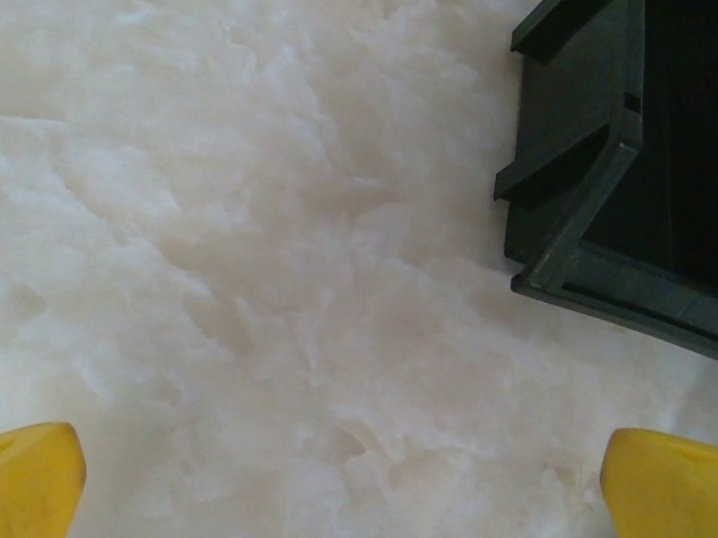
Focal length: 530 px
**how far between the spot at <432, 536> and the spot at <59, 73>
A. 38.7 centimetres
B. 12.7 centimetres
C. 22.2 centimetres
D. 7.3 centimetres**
C

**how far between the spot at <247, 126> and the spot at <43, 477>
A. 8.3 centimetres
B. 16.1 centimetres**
B

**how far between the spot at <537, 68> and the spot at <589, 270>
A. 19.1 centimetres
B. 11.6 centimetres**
B

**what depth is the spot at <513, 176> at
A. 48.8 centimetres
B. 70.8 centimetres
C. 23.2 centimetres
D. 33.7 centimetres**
C

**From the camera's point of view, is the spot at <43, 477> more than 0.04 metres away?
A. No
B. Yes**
B

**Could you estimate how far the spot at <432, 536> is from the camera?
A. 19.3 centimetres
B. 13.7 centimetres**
A

